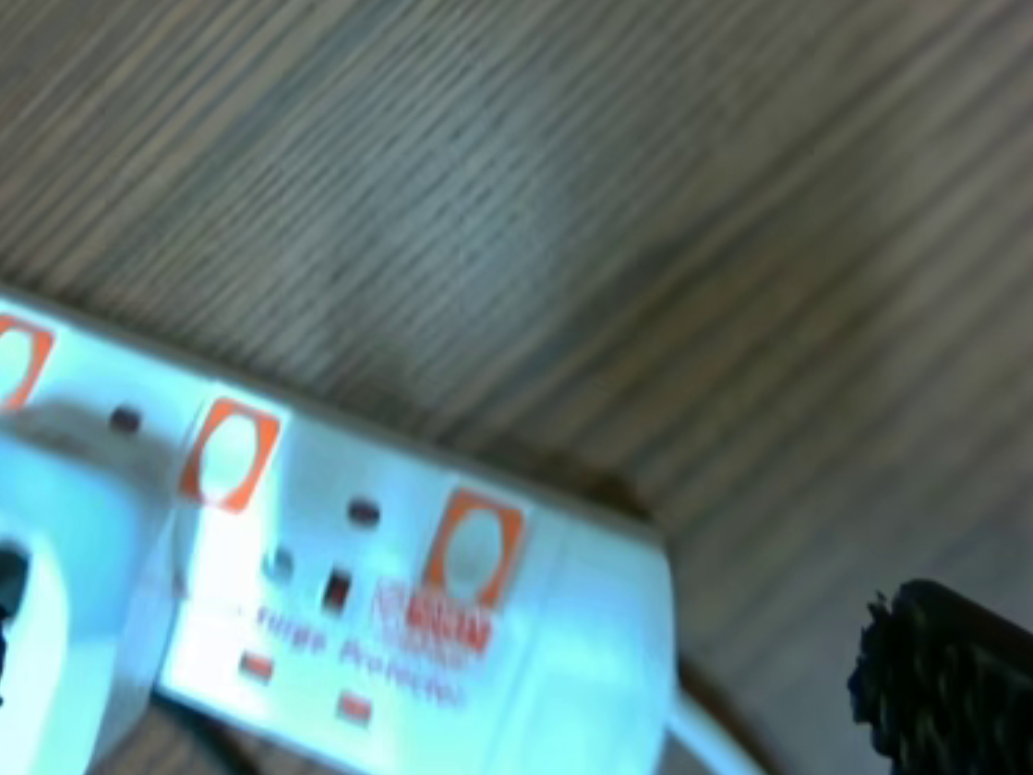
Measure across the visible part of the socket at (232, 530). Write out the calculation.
Real size ≈ 6.7 cm
Opposite edges: (170, 696), (283, 395)
Size in the image = √((283 − 170)² + (696 − 395)²) = 322 px
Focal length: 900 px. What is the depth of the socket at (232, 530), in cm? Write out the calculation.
Distance = focal length × real size ÷ size in the image = 900 × 6.7 ÷ 322 = 18.7 cm
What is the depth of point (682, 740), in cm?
18.4
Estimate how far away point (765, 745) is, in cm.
19.5
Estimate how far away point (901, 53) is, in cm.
18.5
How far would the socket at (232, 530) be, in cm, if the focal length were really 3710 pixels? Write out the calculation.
Distance = focal length × real size ÷ size in the image = 3710 × 6.7 ÷ 322 = 77.2 cm
